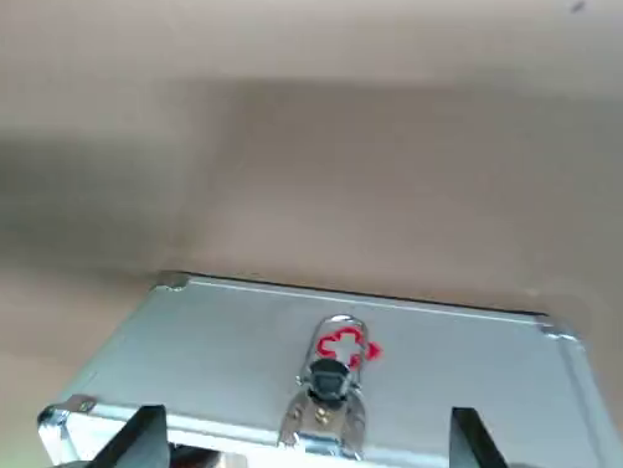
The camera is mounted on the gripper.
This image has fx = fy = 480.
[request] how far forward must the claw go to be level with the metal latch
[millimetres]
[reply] 38 mm
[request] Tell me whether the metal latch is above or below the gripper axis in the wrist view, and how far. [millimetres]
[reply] Down by 18 mm
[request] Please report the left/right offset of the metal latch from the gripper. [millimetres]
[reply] Right by 3 mm
